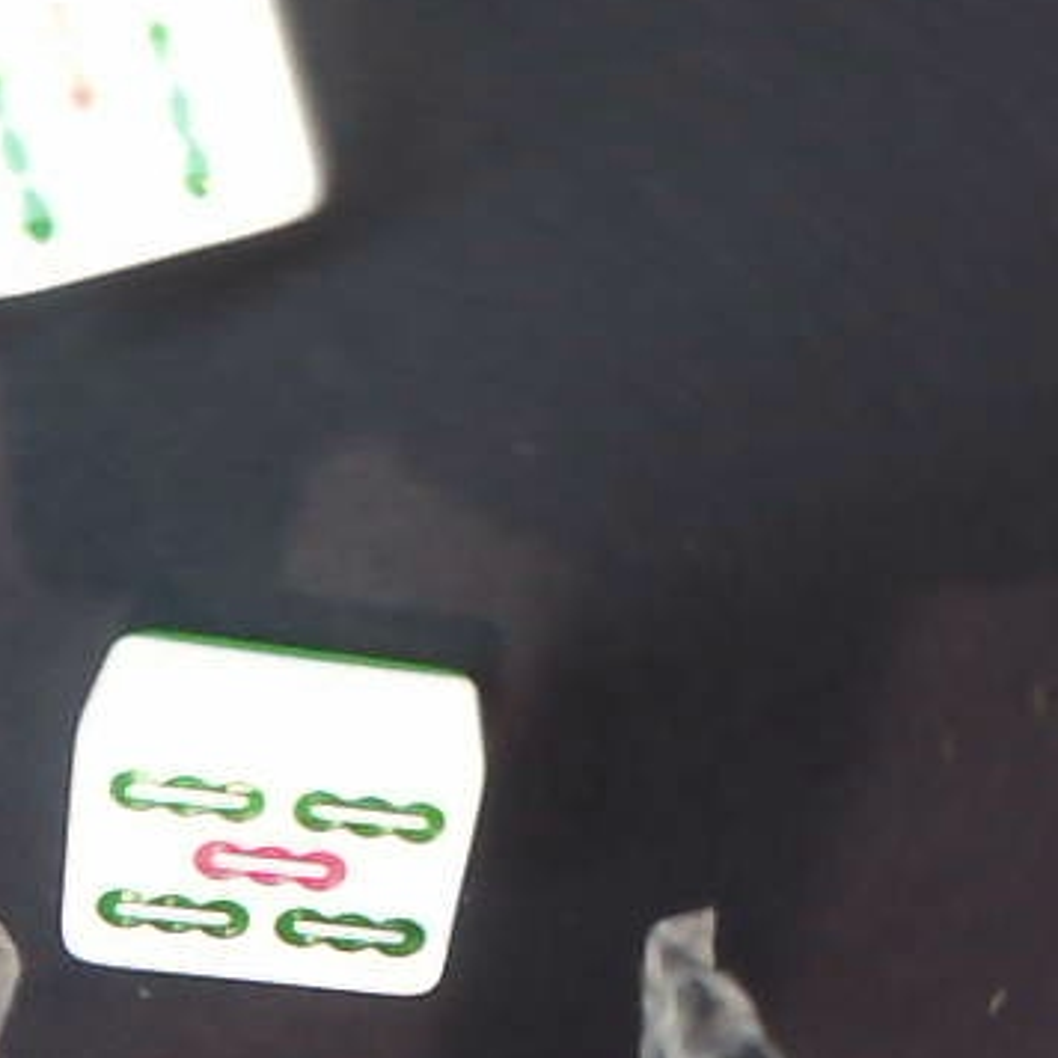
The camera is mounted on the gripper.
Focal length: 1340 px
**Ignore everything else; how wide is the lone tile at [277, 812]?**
roughly 0.045 m

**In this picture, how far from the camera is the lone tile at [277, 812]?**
The depth is 0.148 m.

